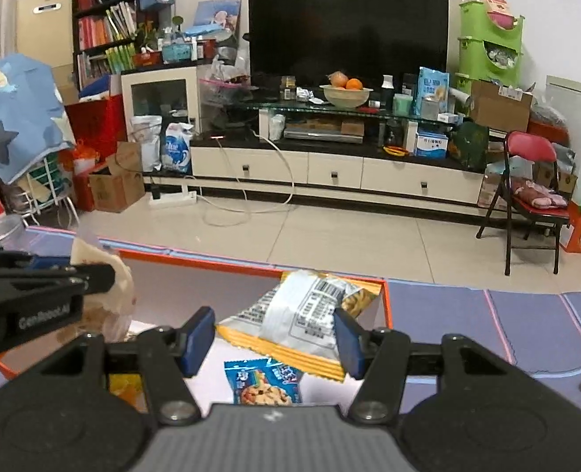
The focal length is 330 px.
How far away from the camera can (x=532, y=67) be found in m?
1.39

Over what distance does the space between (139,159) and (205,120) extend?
40.1cm

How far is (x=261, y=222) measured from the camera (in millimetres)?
1386

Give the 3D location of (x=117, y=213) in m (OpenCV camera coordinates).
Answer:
(-0.836, -0.107, 1.440)

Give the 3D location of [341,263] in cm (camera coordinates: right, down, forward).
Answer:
(18.0, 9.8, 115.2)

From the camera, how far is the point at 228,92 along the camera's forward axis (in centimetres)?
150.9

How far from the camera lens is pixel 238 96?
153.8 cm

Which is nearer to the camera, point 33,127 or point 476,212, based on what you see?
point 33,127

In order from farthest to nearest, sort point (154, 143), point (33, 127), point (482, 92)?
point (154, 143), point (482, 92), point (33, 127)

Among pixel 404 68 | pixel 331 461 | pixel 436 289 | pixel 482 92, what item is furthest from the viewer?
pixel 404 68

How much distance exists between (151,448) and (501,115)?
66.84 inches

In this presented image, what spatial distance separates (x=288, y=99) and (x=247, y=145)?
11.44 inches

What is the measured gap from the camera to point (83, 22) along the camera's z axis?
158.9 centimetres

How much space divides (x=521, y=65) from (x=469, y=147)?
91.8 cm

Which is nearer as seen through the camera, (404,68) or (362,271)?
(362,271)

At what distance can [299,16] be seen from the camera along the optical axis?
54.73 inches

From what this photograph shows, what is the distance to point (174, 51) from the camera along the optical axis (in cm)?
140.1

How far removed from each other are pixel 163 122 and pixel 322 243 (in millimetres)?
1062

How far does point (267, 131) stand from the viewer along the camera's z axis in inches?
57.29

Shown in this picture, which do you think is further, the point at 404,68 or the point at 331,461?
the point at 404,68

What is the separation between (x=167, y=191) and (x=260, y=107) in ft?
2.12

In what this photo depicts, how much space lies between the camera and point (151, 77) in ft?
4.82

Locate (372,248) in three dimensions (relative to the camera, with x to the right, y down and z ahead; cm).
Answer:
(31.4, 4.7, 123.6)
